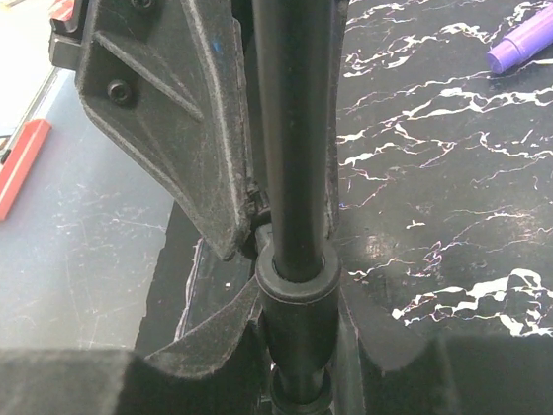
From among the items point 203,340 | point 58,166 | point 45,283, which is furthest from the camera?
point 58,166

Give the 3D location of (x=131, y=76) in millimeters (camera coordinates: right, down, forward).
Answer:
(-46, -41, 141)

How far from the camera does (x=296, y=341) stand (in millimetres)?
110

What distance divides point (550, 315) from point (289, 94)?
0.967 ft

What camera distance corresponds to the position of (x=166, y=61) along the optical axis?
13.0cm

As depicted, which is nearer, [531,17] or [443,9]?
[531,17]

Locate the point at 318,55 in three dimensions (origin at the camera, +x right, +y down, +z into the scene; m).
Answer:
(0.006, -0.022, 0.064)

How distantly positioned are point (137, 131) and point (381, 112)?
365mm

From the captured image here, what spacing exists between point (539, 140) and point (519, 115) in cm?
3.6

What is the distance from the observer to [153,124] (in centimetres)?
13.7

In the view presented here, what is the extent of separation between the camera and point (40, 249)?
0.603m

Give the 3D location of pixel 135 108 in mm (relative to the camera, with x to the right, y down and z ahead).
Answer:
(-45, -32, 142)

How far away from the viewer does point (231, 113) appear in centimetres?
10.8

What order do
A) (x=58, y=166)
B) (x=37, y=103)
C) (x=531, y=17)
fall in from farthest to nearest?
1. (x=37, y=103)
2. (x=58, y=166)
3. (x=531, y=17)

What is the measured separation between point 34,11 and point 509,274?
1.392 metres

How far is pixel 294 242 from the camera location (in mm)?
92

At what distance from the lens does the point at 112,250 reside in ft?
1.735

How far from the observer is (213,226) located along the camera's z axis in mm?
113

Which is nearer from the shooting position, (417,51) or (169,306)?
(169,306)

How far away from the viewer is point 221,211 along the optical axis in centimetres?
11.0

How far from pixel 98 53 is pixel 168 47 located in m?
0.024

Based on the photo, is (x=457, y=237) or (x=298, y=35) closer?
(x=298, y=35)

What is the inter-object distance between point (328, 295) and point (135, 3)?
0.331 feet
